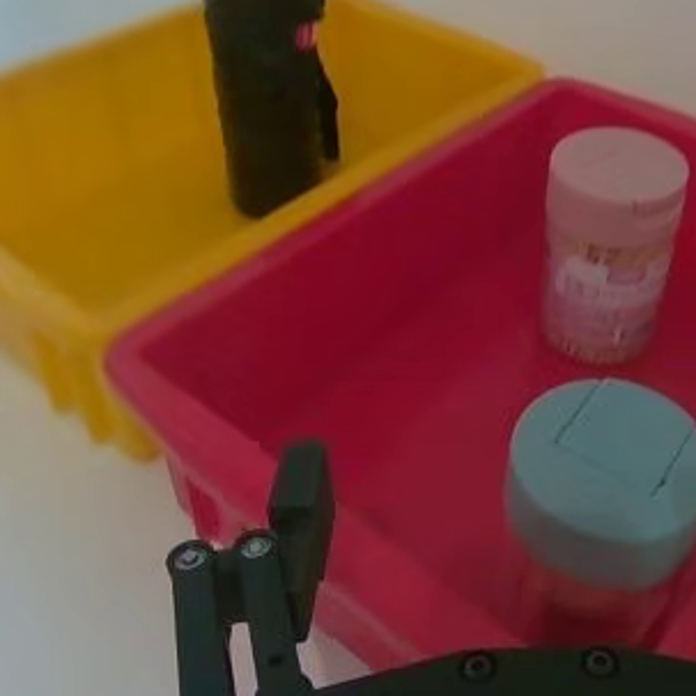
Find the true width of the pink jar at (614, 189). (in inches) 1.8 in
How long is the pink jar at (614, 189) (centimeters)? 8.9 cm
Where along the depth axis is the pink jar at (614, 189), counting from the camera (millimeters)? 308 mm
